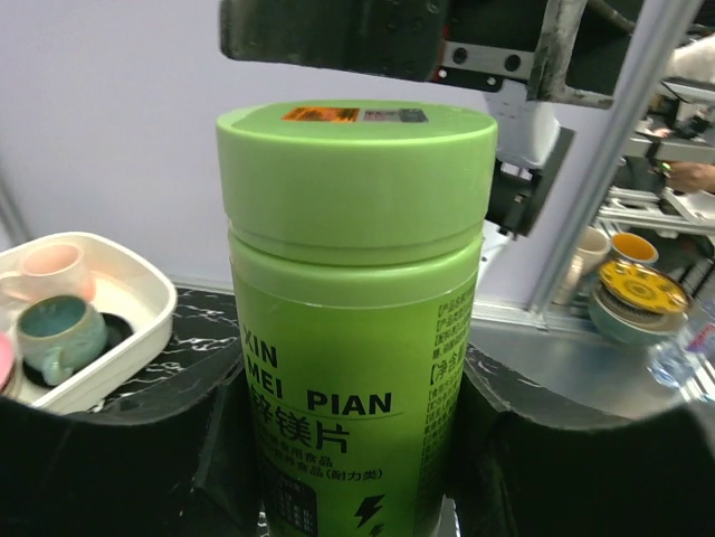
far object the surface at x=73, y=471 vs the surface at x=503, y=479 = surface at x=503, y=479
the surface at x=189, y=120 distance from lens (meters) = 0.680
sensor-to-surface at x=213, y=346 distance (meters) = 0.706
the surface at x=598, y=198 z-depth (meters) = 0.688
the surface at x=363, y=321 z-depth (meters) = 0.072
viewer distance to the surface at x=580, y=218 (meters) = 0.711
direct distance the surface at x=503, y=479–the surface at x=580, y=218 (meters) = 0.736
